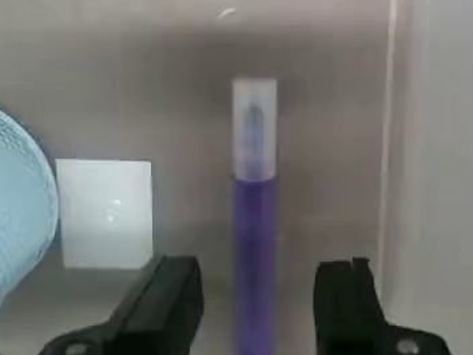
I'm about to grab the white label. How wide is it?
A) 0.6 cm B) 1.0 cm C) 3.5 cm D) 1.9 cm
C
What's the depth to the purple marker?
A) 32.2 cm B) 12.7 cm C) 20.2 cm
C
